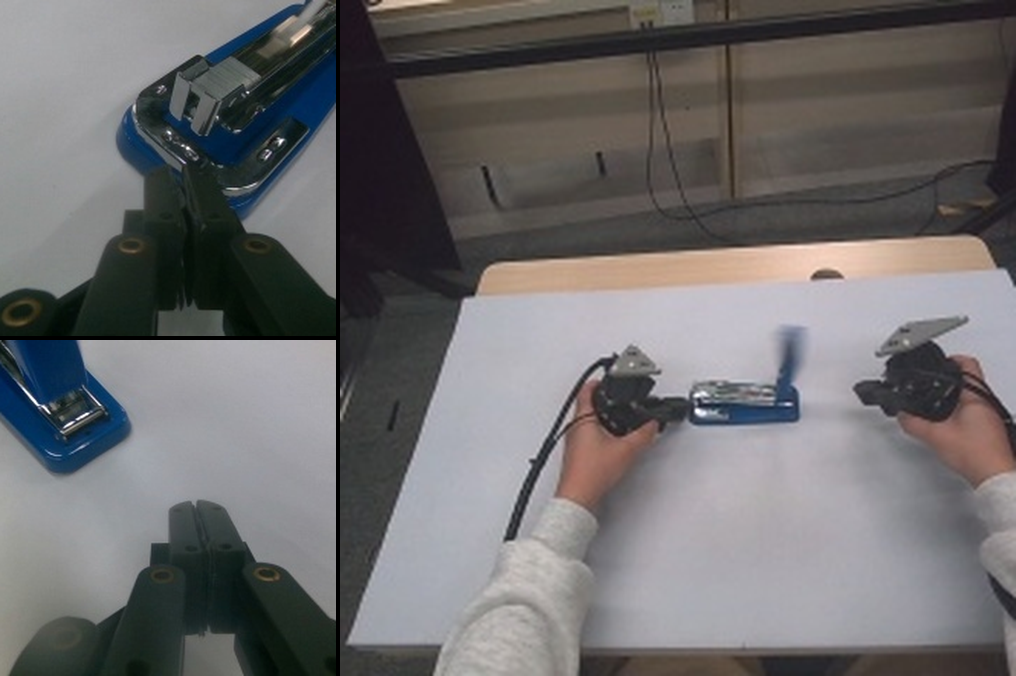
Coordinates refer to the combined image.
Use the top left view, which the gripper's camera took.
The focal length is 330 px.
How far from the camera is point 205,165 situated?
0.107 m

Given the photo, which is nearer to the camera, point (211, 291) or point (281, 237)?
point (211, 291)

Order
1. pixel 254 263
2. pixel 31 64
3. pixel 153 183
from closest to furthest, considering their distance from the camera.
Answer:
1. pixel 254 263
2. pixel 153 183
3. pixel 31 64

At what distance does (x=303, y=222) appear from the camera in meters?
0.121

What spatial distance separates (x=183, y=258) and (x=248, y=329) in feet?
0.065

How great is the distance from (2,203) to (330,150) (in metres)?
0.128

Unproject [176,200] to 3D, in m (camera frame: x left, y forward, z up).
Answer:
(-0.002, 0.080, -0.008)

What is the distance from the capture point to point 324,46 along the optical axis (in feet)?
0.450

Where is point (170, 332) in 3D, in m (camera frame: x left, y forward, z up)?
(0.000, 0.094, -0.047)

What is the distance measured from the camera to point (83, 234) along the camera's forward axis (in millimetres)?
106

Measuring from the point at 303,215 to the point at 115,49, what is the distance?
10.9cm

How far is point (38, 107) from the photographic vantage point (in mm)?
130

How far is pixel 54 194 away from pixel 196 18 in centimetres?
12.2

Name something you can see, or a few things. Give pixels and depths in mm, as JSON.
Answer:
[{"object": "stapler", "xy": [246, 104], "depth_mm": 109}]

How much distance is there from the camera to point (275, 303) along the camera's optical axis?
2.09 inches

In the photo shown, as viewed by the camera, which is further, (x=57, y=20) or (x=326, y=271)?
(x=57, y=20)

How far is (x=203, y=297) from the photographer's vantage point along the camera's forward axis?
0.242 feet

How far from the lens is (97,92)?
139 mm
